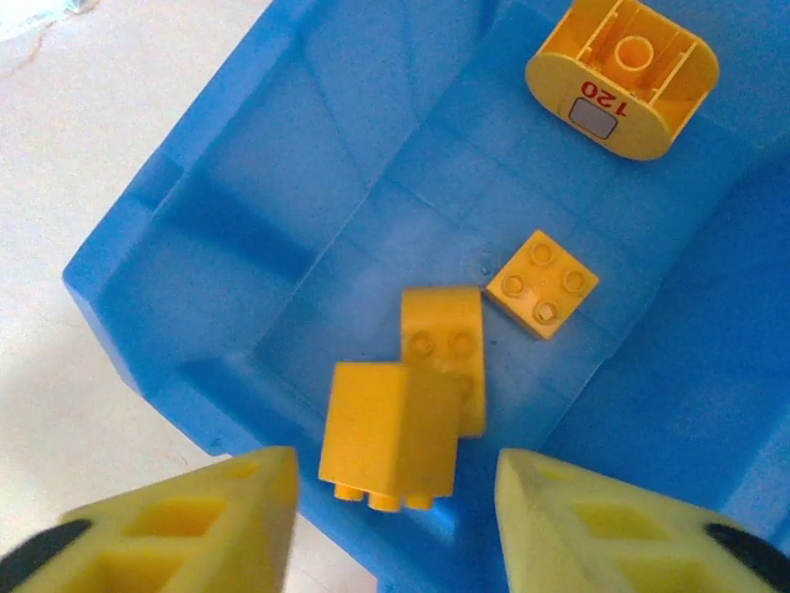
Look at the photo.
Q: Seen in this image, does the yellow brick at (x=544, y=283) lie right or left of the gripper?
A: right
Q: In the frame, is the yellow lego at (x=621, y=73) left or right of the gripper jaws?
A: right
Q: To put the yellow lego at (x=621, y=73) at the yellow brick at (x=544, y=283), which way in the frame must it move? Answer with up or down.
A: down
Q: Would the fingertips end up beyond the yellow brick at (x=544, y=283) if the gripper moved forward exactly 1.7 inches? Reply YES or NO.
A: NO.
